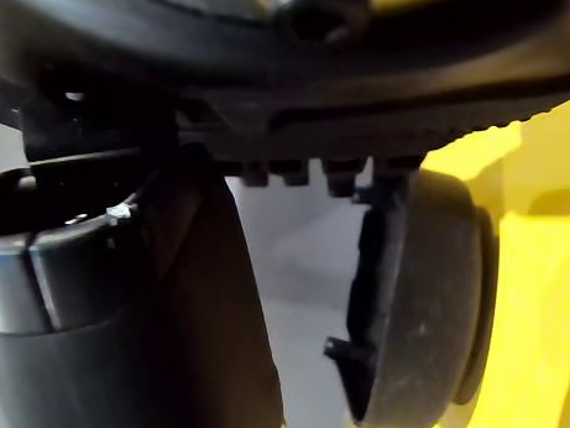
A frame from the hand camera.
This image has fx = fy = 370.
Operator: Okay, the surface at x=114, y=413 versus the surface at x=393, y=297: which one's closer to the camera?
Robot: surface at x=114, y=413
Operator: What distance is the surface at x=245, y=119 from the camera at? (Unit: cm)
Robot: 6.6
Operator: Less than 9 cm between the lens and the surface at x=360, y=4? Write 1 for yes and 0 for no.
Robot: 1
Operator: Who is nearer to the camera, the surface at x=15, y=110 or the surface at x=126, y=220?
Robot: surface at x=126, y=220
Operator: distance the surface at x=245, y=119 and the surface at x=393, y=297
(Unit: cm)
Robot: 11.4
Operator: Is the surface at x=228, y=413 less than 3 cm out from the lens? Write 1 for yes and 0 for no.
Robot: 0
